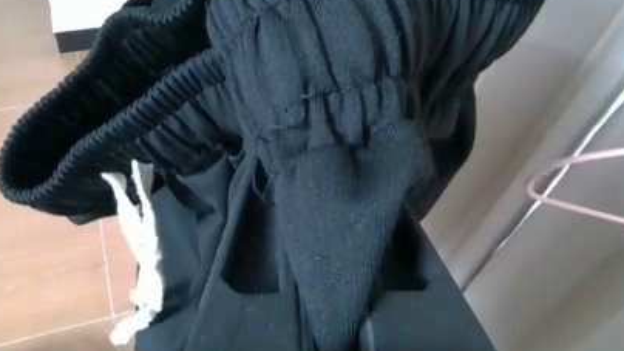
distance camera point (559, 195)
around 856 millimetres

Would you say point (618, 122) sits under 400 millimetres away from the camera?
nope

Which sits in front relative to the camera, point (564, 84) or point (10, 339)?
point (564, 84)

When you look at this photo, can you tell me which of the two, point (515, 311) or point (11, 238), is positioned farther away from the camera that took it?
point (11, 238)

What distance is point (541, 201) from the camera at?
around 874 millimetres

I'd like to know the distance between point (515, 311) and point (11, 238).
around 1224 millimetres

